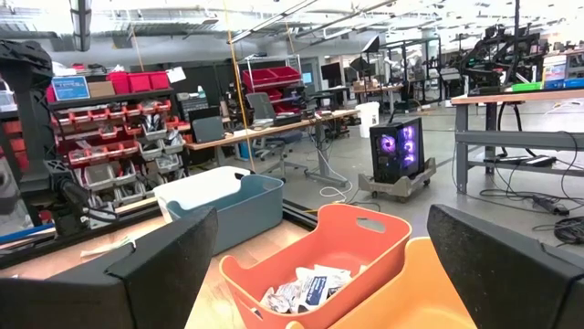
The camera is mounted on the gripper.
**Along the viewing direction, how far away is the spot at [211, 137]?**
Roughly 7 feet from the viewpoint.

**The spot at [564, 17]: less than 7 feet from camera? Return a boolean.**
false

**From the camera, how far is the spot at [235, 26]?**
15 feet from the camera.

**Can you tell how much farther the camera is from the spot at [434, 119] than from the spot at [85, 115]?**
My estimate is 9 feet.

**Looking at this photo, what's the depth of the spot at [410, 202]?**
Approximately 8 feet.

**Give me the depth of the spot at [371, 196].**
Estimated at 9 feet.

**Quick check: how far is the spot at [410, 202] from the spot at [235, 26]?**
Best guess: 13 feet.

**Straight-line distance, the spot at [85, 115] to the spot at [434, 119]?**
Straight line: 15 feet.

